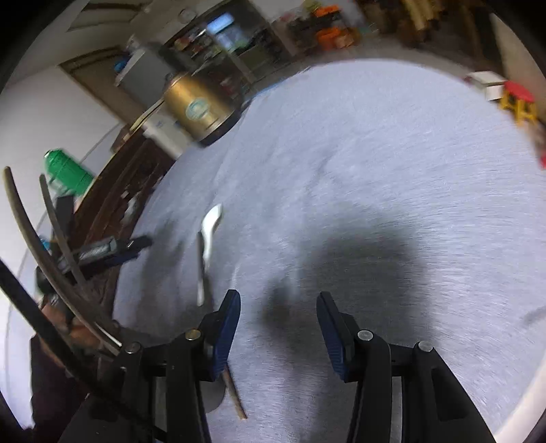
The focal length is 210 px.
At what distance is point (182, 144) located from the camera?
1590 millimetres

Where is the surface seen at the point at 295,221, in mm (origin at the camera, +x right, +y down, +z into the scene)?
(19, -20, 210)

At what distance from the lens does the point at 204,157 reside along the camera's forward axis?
464 mm

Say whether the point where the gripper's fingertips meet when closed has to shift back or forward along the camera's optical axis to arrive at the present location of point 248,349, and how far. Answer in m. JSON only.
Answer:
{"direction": "forward", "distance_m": 0.039}

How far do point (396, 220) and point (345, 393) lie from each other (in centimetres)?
13.8

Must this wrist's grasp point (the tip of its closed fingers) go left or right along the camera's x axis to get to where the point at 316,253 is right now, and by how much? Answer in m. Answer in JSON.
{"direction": "right", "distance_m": 0.033}

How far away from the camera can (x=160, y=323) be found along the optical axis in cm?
25.5

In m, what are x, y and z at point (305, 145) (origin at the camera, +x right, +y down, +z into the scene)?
(0.039, -0.131, 0.266)

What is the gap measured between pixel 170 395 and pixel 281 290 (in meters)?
0.142

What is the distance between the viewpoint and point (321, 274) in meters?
0.167

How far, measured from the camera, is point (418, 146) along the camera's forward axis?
16.7cm

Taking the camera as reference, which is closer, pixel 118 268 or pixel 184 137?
pixel 118 268

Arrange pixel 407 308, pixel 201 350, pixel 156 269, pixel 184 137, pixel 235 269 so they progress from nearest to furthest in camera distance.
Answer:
1. pixel 201 350
2. pixel 407 308
3. pixel 235 269
4. pixel 156 269
5. pixel 184 137

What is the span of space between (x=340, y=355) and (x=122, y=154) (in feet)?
2.864

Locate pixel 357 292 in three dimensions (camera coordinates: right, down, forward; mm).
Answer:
(60, 39, 144)

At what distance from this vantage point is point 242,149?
36.3 cm

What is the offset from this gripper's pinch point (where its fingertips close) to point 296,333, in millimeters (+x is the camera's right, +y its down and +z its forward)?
(15, 36, 25)

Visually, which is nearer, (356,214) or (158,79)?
(356,214)

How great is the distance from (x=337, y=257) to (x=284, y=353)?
0.294ft

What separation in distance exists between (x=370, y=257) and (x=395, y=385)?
0.320 ft

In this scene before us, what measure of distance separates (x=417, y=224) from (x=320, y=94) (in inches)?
12.89

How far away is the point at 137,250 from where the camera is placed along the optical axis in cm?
23.0

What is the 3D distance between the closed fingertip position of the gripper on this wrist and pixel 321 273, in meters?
0.054

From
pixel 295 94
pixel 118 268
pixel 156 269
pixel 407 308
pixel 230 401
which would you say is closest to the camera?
pixel 407 308

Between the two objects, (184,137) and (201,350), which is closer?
(201,350)

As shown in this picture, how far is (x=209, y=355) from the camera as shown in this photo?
0.068 m

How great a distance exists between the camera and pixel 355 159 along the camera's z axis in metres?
0.205
